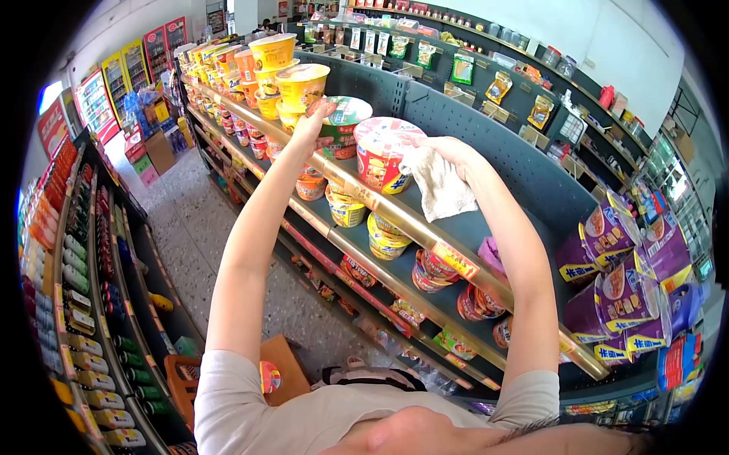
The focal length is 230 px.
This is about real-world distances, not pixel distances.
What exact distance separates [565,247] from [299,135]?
2.024 ft

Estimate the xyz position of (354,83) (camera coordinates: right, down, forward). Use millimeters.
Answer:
(-67, -479, 645)

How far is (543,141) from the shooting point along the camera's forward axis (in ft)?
1.708

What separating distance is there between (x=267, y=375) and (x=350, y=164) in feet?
2.566

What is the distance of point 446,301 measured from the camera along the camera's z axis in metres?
0.647

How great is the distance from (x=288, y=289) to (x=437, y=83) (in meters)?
2.019

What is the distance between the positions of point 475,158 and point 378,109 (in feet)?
1.496

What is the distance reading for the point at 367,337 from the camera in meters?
1.289

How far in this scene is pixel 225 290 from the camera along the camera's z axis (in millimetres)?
234

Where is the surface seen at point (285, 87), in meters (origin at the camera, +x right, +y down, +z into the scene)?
(-0.216, -0.344, 0.452)

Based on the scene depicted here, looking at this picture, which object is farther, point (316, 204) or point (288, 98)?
point (316, 204)

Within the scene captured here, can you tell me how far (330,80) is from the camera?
71.8 cm

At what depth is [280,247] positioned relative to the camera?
1596 mm

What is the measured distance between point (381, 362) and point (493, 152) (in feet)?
4.379

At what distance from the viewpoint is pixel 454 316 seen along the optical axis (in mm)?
654

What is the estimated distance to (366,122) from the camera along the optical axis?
1.448ft

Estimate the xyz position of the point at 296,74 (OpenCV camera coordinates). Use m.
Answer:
(-0.188, -0.374, 0.442)

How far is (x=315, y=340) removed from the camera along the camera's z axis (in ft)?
4.316

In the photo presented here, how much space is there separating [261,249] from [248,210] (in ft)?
0.199
